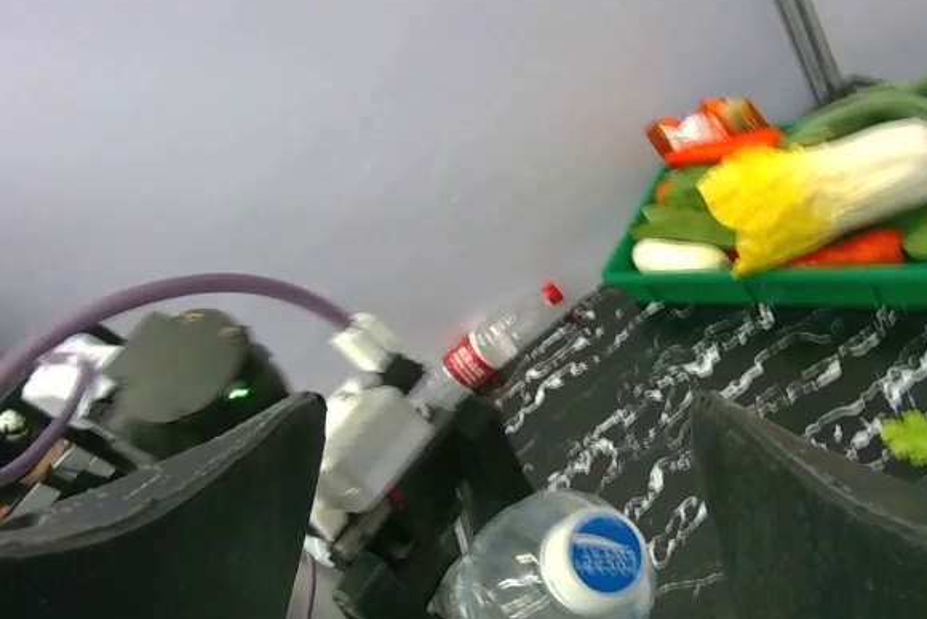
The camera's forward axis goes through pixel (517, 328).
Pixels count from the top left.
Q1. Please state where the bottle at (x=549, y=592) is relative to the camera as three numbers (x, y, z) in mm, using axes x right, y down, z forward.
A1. [10, 89, 209]

